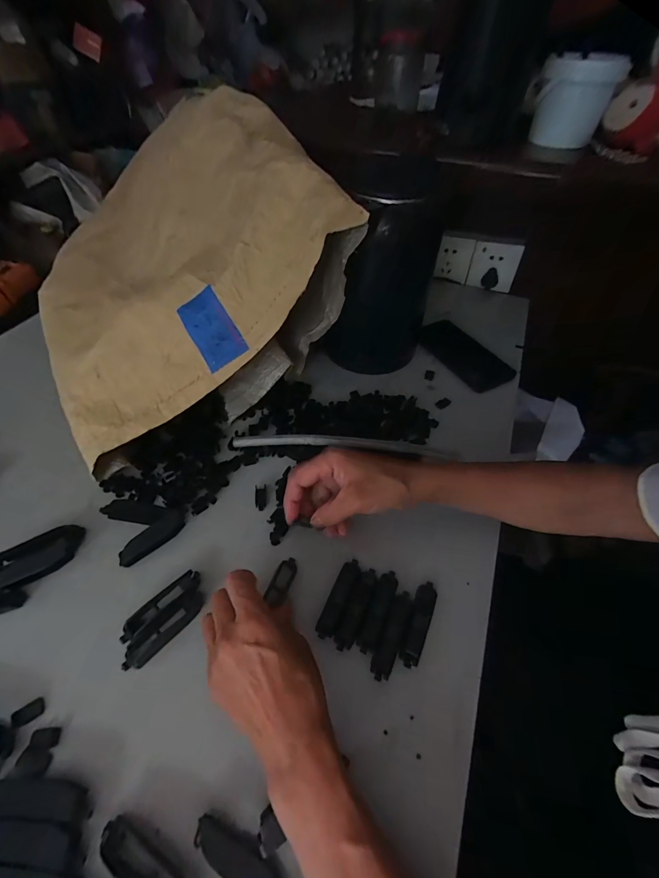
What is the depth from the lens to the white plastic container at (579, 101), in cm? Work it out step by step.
Edges: (528, 141), (629, 58)
Actual span parallel to the image plane: about 19.4 cm
Span in the image = sqrt((629 - 528)^2 + (141 - 58)^2) = 131 px
Focal length: about 370 px
Distance = focal length * actual span / span in the image = 370 * 19.4 / 131 = 54.8 cm
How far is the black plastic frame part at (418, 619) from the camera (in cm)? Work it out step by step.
Edges: (429, 581), (407, 668)
Actual span parallel to the image plane: about 7.9 cm
Span in the image = sqrt((429 - 407)^2 + (668 - 581)^2) = 90 px
Distance = focal length * actual span / span in the image = 370 * 7.9 / 90 = 32.5 cm
